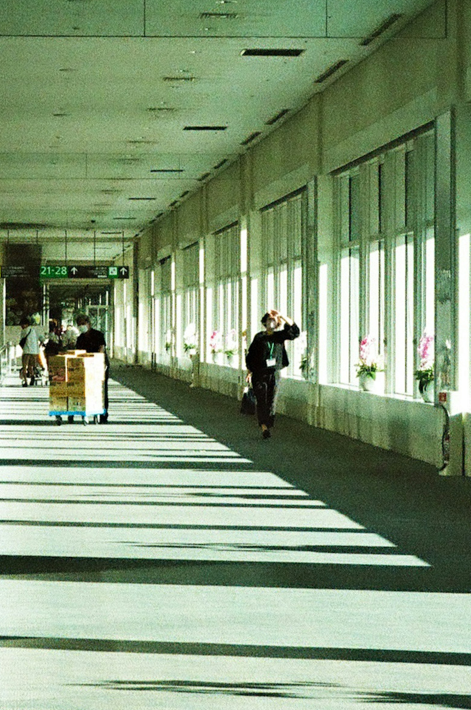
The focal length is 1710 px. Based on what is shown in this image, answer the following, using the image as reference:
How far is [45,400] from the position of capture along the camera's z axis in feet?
117

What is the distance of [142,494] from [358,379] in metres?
9.46

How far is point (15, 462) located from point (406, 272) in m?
6.71

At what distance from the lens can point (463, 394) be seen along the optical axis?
18.4 m

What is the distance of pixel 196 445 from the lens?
2254cm

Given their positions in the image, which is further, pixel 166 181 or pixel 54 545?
pixel 166 181

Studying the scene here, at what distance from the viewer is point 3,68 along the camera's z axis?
76.7ft

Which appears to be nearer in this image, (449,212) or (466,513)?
(466,513)

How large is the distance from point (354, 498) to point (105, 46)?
8560 mm

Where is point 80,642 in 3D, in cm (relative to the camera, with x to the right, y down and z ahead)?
(-74, 137, 808)

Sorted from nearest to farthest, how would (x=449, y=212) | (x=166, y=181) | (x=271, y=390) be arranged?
(x=449, y=212), (x=271, y=390), (x=166, y=181)

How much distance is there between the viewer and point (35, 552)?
11.4 metres

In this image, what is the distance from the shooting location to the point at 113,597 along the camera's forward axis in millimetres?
9544

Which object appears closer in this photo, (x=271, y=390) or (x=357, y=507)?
(x=357, y=507)

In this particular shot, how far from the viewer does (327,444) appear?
2339cm

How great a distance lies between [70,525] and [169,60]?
11.4 metres

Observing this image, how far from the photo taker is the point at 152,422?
91.8 feet

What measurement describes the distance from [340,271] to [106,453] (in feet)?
28.5

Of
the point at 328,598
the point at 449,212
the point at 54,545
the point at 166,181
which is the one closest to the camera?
the point at 328,598

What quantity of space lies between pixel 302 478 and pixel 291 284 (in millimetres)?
14669

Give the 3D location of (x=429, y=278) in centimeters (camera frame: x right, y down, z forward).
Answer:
(239, -94, 2129)

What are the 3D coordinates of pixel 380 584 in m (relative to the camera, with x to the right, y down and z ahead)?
(0.85, 1.35, 10.08)

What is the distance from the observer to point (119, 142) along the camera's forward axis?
3328cm
